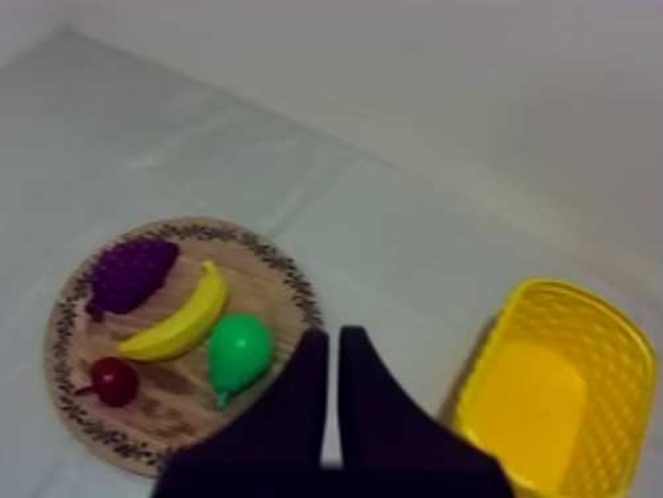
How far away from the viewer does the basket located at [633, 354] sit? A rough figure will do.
47 centimeters
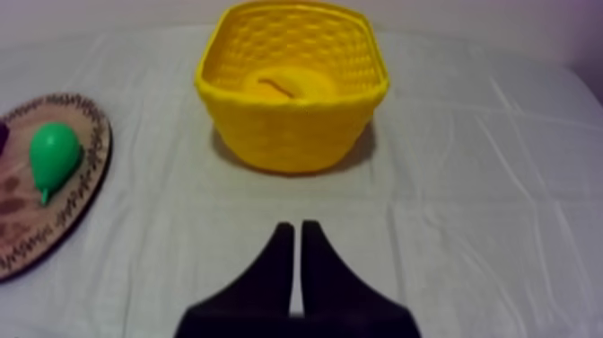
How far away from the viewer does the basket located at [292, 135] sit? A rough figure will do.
31 centimeters
